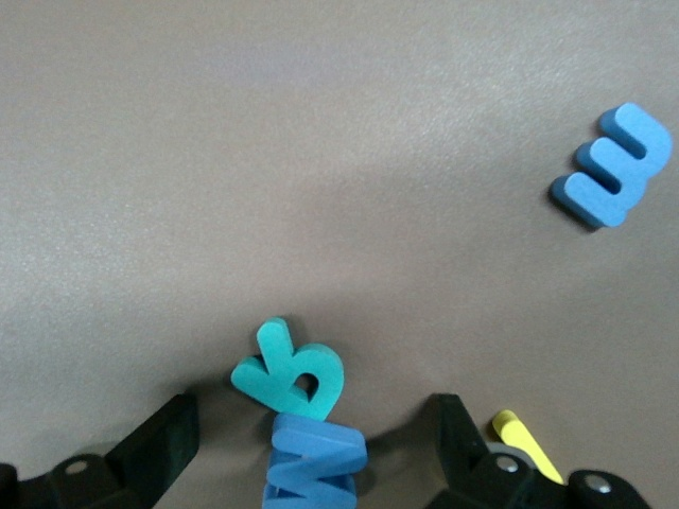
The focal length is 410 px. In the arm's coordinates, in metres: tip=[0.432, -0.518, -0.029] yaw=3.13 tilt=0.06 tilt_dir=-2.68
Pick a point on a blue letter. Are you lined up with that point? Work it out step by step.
Blue letter: at (313, 462)
Going straight down, the gripper lands at: (316, 414)
Offset right in the picture ≈ -0.001 m
Offset up in the picture ≈ -0.001 m
Picture right, in the arm's axes = (cos(yaw), sin(yaw)) = (cos(3.13), sin(3.13)) = (-1.000, 0.012)
Picture up, in the arm's axes = (-sin(yaw), cos(yaw)) = (-0.012, -1.000)
Move = offset right * picture right + offset up * picture up = -0.001 * (-1.000, 0.012) + (-0.001) * (-0.012, -1.000) = (0.001, 0.001) m
New position = tip + move = (0.432, -0.518) + (0.001, 0.001) = (0.433, -0.517) m
Distance to move = sqrt(0.001^2 + 0.001^2) = 0.001 m
Lined up (within 0.02 m)? 0.001 < 0.02, so yes
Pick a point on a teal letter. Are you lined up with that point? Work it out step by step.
Teal letter: at (290, 370)
Going straight down, the gripper lands at: (316, 414)
Offset right in the picture ≈ -0.008 m
Offset up in the picture ≈ 0.029 m
Picture right, in the arm's axes = (cos(yaw), sin(yaw)) = (cos(3.13), sin(3.13)) = (-1.000, 0.012)
Picture up, in the arm's axes = (-sin(yaw), cos(yaw)) = (-0.012, -1.000)
Move = offset right * picture right + offset up * picture up = -0.008 * (-1.000, 0.012) + 0.029 * (-0.012, -1.000) = (0.008, -0.029) m
New position = tip + move = (0.432, -0.518) + (0.008, -0.029) = (0.440, -0.547) m
Distance to move = sqrt(0.008^2 + (-0.029)^2) = 0.030 m
Lined up (within 0.02 m)? 0.030 >= 0.02, so no
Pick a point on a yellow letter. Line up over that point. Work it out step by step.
Yellow letter: at (526, 443)
Going straight down, the gripper lands at: (316, 414)
Offset right in the picture ≈ 0.070 m
Offset up in the picture ≈ 0.001 m
Picture right, in the arm's axes = (cos(yaw), sin(yaw)) = (cos(3.13), sin(3.13)) = (-1.000, 0.012)
Picture up, in the arm's axes = (-sin(yaw), cos(yaw)) = (-0.012, -1.000)
Move = offset right * picture right + offset up * picture up = 0.070 * (-1.000, 0.012) + 0.001 * (-0.012, -1.000) = (-0.070, 0.000) m
New position = tip + move = (0.432, -0.518) + (-0.070, 0.000) = (0.362, -0.518) m
Distance to move = sqrt((-0.070)^2 + 0.000^2) = 0.070 m
Lined up to begin with (within 0.02 m)? 0.070 >= 0.02, so no
